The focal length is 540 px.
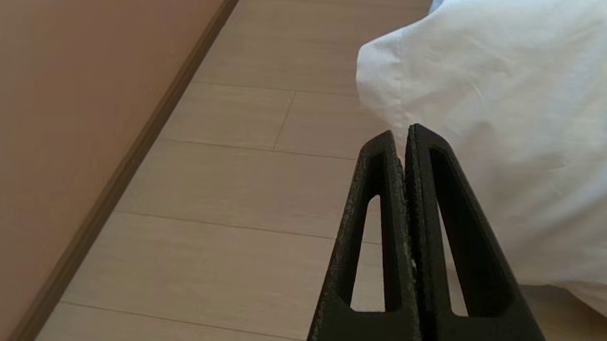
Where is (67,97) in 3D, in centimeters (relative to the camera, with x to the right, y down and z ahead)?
(-39.5, -12.5, 95.8)

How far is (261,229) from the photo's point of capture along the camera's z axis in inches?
40.35

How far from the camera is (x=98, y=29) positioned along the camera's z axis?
101.8 centimetres

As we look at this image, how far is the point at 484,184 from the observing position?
1.816ft

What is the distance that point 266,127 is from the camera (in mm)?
1218

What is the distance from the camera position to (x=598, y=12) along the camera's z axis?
0.45 metres

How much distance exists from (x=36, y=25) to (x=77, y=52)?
9.9 cm

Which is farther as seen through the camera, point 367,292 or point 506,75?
point 367,292

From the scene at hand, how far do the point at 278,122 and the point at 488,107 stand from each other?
753mm

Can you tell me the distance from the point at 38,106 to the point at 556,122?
2.531ft

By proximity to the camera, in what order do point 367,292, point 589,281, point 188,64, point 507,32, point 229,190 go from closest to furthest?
1. point 507,32
2. point 589,281
3. point 367,292
4. point 229,190
5. point 188,64

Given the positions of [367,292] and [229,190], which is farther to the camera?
[229,190]

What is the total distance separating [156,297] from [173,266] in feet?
0.21

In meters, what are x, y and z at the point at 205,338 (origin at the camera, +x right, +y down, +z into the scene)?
(-0.155, 0.269, 0.892)

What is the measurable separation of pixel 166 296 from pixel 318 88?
0.60 meters

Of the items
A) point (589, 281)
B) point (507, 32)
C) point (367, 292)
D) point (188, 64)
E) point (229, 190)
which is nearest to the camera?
point (507, 32)

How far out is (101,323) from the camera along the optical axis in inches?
36.74

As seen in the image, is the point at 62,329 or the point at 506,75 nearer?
the point at 506,75

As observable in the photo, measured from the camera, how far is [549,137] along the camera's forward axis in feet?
1.63

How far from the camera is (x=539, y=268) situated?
1.957 ft

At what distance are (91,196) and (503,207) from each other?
776 millimetres

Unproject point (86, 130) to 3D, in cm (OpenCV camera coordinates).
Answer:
(-38.7, -7.2, 101.5)

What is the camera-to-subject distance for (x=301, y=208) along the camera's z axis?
3.439 feet
